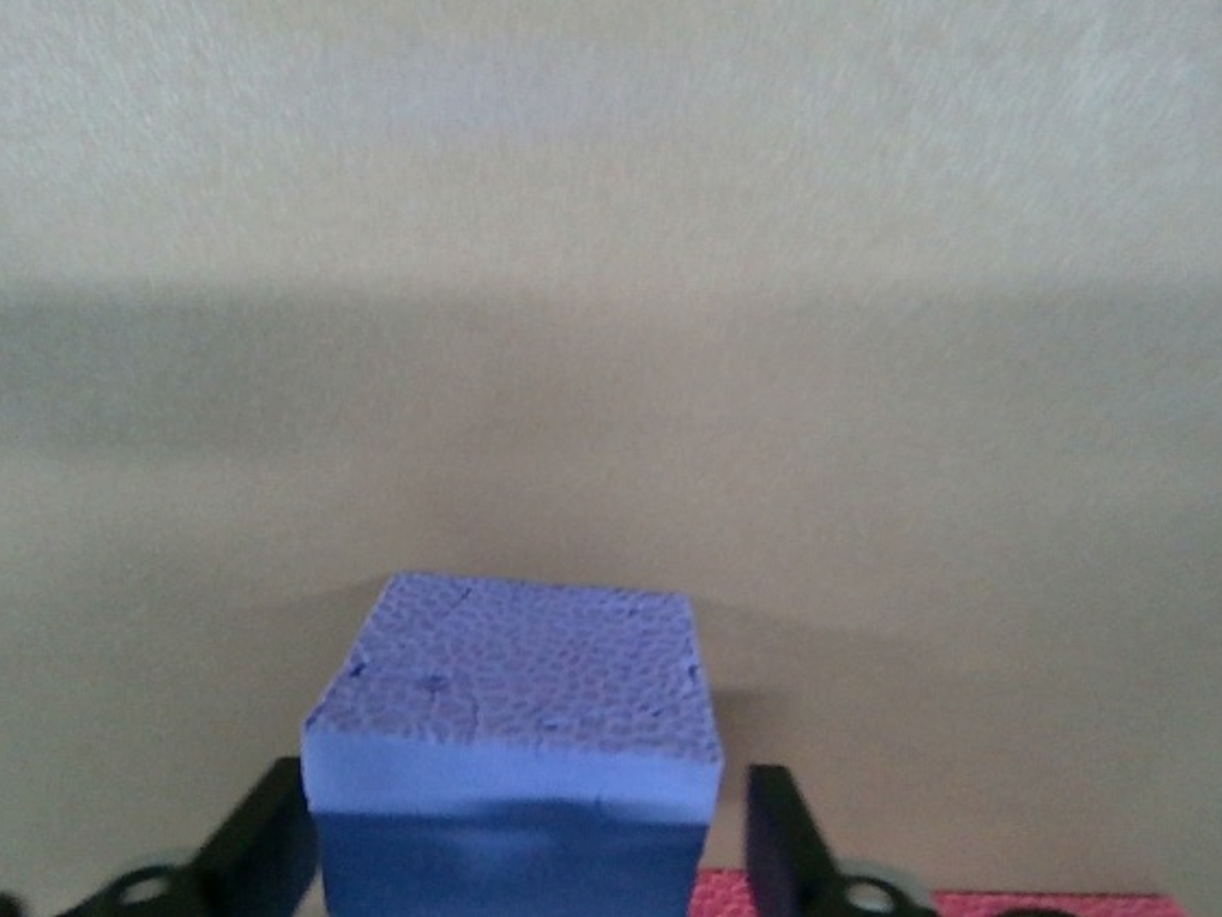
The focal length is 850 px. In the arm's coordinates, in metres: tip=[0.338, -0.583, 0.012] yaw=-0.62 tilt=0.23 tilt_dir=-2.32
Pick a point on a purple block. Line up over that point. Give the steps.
Purple block: pixel (515, 785)
Going straight down, the gripper lands at: (533, 818)
Gap right in the picture: about 0.002 m
Gap up in the picture: about 0.036 m
Picture right, in the arm's axes = (cos(yaw), sin(yaw)) = (cos(-0.62), sin(-0.62)) = (0.814, -0.581)
Picture up, in the arm's axes = (-sin(yaw), cos(yaw)) = (0.581, 0.814)
Move = gap right * picture right + gap up * picture up = 0.002 * (0.814, -0.581) + 0.036 * (0.581, 0.814) = (0.023, 0.028) m
Target = tip + move = (0.338, -0.583) + (0.023, 0.028) = (0.361, -0.555) m
Distance to move = sqrt(0.023^2 + 0.028^2) = 0.036 m
Already lined up (within 0.02 m)? 0.036 >= 0.02, so no
